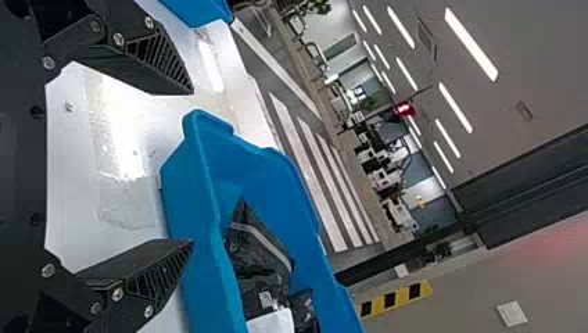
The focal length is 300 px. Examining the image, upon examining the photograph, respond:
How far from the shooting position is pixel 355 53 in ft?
25.625

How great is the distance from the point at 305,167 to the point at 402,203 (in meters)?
6.553

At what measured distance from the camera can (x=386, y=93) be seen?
7.699 m

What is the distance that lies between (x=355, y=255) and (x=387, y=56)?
209.61 inches

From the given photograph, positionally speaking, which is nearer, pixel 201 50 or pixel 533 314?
pixel 201 50

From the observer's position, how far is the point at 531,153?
58.92 inches

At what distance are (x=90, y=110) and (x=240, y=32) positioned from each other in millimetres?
4423

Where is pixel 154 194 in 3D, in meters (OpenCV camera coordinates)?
(-0.140, 0.029, 0.293)

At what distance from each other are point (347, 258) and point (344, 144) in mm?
4230

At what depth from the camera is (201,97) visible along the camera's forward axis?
1.599 feet

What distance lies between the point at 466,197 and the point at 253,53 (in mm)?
3666

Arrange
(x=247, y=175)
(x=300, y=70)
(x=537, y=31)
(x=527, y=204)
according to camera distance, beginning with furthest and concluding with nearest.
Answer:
1. (x=300, y=70)
2. (x=537, y=31)
3. (x=527, y=204)
4. (x=247, y=175)

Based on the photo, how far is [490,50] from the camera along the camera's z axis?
151.68 inches

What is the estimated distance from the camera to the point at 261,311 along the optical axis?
0.271 metres

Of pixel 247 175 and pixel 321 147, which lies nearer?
pixel 247 175

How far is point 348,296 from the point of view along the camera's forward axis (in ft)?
1.335

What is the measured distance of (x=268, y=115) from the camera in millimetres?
3497

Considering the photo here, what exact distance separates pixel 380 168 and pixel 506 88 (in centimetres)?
557.1

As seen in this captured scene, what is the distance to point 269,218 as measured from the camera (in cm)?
45.3

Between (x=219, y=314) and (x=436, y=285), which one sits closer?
(x=219, y=314)

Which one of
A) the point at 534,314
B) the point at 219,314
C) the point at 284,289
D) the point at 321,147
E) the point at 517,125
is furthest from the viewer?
the point at 321,147

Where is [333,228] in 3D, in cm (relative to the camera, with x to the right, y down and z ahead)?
(42.6, 77.4, 369.1)

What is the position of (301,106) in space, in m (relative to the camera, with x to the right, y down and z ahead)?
(0.055, -1.126, 5.765)
